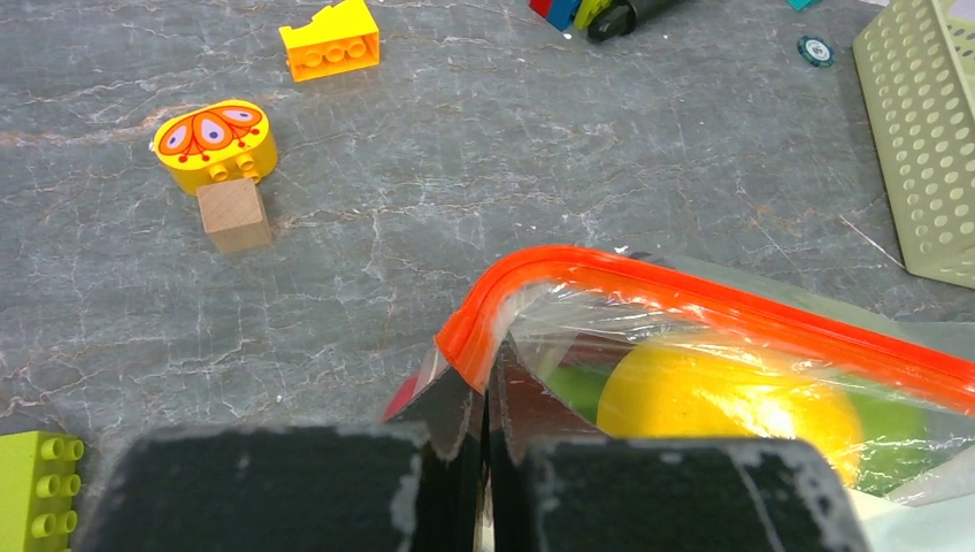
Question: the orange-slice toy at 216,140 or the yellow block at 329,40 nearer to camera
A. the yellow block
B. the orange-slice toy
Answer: B

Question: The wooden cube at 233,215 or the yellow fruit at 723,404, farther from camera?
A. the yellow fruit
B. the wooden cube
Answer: B

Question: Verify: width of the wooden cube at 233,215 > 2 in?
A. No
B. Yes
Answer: A

